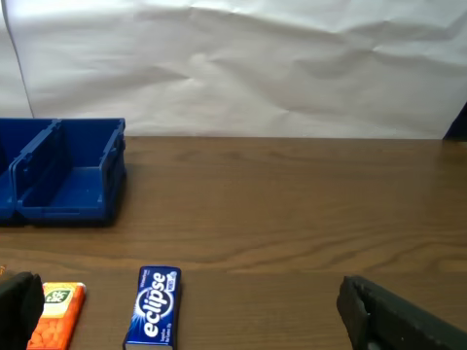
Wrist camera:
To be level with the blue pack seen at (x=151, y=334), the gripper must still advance 0.079 m.
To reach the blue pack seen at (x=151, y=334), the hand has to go left.
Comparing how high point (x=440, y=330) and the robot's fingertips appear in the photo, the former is lower.
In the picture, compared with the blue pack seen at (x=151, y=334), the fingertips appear higher.
